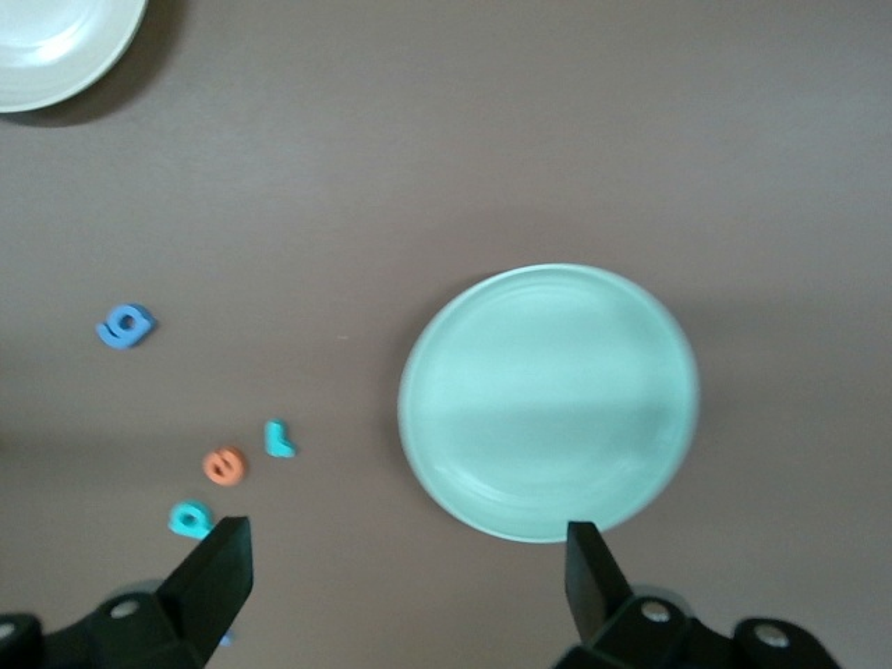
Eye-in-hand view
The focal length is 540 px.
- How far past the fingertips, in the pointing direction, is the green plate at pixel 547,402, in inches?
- approx. 8.7 inches
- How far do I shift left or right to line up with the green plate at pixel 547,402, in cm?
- right by 8.2 centimeters
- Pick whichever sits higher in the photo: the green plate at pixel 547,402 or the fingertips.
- the green plate at pixel 547,402
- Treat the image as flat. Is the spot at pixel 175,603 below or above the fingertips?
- below
